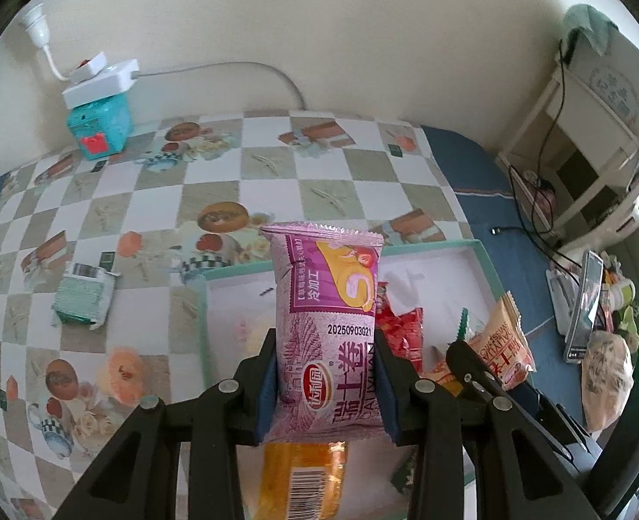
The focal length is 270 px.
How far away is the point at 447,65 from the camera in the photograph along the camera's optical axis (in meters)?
0.32

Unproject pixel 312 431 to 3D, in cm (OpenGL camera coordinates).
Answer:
(-0.3, -6.4, -8.5)

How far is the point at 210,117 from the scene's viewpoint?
328 mm

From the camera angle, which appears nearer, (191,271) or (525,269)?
(191,271)

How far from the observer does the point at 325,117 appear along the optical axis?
1.169 ft

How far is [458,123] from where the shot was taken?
42.9 centimetres

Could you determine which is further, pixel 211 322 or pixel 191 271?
pixel 191 271

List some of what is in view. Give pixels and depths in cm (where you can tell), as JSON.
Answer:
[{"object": "white power strip", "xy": [101, 86]}, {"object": "orange packet", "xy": [301, 482], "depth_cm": 11.4}, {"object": "tan packet", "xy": [505, 339], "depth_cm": 13.5}, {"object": "green biscuit pack", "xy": [83, 298]}, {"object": "pink-purple Swiss roll packet", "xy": [328, 308], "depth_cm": 10.0}]

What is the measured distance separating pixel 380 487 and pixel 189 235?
28.8 cm

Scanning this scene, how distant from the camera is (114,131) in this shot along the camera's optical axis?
0.812 feet

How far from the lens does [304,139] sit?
33.3cm

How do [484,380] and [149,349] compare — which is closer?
[484,380]

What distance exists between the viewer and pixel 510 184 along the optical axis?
41.1cm

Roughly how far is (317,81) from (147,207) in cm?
29.2

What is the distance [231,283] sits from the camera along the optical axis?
0.671 ft

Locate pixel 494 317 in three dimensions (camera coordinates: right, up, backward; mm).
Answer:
(117, -37, -148)

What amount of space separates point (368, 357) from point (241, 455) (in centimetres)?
14.5

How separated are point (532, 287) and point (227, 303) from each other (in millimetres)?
391
